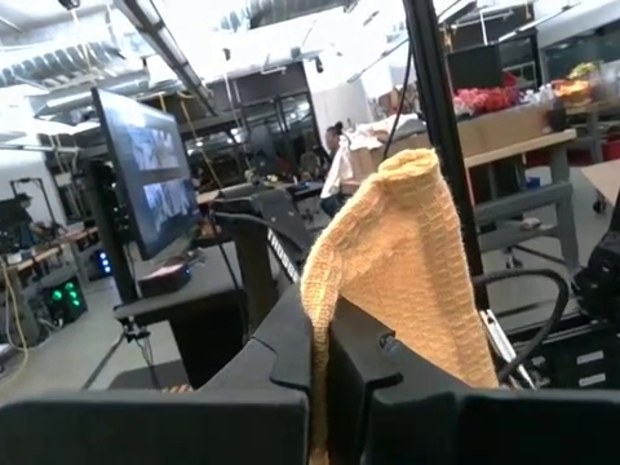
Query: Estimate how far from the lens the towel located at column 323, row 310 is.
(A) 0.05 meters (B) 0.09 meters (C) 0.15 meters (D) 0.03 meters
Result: B
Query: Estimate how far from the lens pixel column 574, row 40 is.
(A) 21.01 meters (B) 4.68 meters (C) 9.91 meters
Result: B
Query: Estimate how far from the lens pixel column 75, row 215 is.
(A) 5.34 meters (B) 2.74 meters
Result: A
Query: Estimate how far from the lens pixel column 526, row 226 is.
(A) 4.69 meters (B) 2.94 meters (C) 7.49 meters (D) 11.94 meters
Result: B
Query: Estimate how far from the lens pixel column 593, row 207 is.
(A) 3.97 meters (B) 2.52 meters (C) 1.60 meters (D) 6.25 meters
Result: A
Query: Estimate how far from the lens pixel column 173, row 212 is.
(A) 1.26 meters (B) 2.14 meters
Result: A
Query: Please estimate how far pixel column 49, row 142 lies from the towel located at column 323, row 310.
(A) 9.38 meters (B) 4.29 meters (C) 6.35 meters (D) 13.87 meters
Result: C
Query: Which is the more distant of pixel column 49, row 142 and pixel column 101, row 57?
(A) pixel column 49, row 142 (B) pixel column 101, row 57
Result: A
